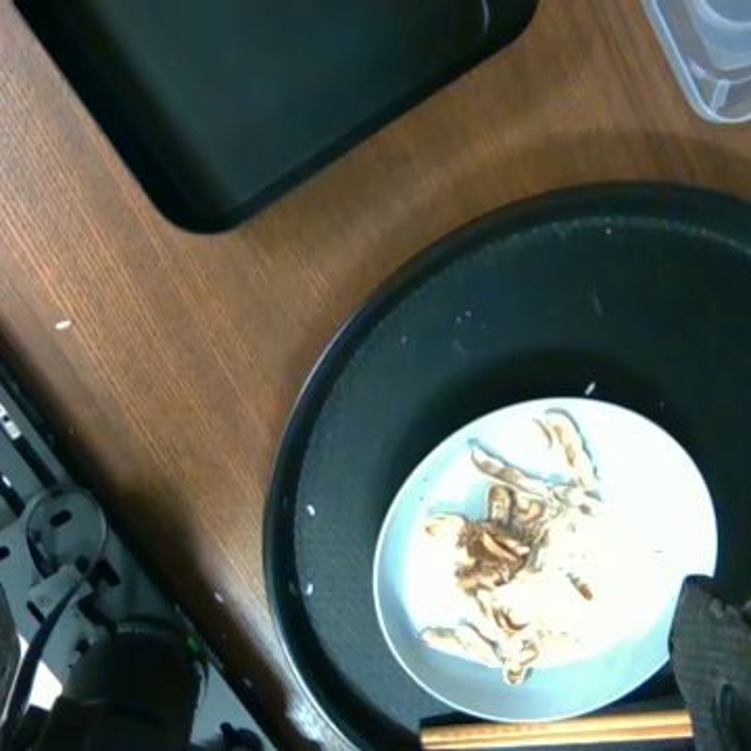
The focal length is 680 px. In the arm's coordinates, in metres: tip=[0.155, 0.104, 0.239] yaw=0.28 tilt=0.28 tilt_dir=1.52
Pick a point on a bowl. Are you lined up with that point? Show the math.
Bowl: pixel (651, 543)
Where the gripper would land: (302, 347)
Error right in the picture ≈ 0.195 m
Error up in the picture ≈ -0.111 m
Picture right, in the arm's axes = (cos(yaw), sin(yaw)) = (cos(0.28), sin(0.28)) = (0.961, 0.276)
Picture up, in the arm's axes = (-sin(yaw), cos(yaw)) = (-0.276, 0.961)
Move = error right × picture right + error up × picture up = 0.195 × (0.961, 0.276) + (-0.111) × (-0.276, 0.961) = (0.218, -0.053) m
Target = tip + move = (0.155, 0.104) + (0.218, -0.053) = (0.373, 0.051) m
Distance to move = √(0.218² + (-0.053)²) = 0.224 m
Lined up (within 0.02 m)? 0.224 ≥ 0.02, so no
